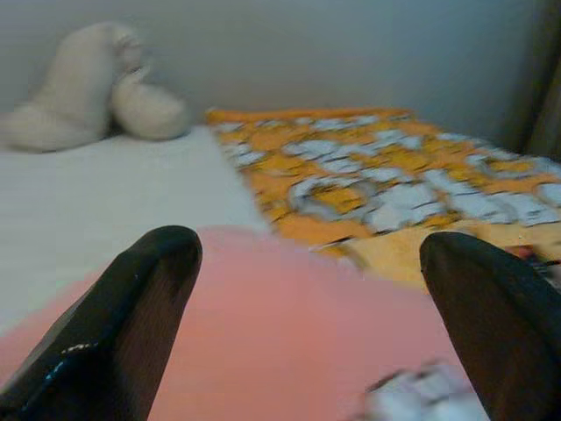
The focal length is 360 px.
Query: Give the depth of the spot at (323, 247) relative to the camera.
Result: about 54.7 cm
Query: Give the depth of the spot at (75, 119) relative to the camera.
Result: about 94.7 cm
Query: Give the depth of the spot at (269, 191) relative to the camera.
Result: about 73.5 cm
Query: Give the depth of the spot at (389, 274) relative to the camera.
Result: about 48.8 cm
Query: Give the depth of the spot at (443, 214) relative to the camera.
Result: about 66.7 cm
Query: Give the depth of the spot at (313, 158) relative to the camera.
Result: about 91.5 cm
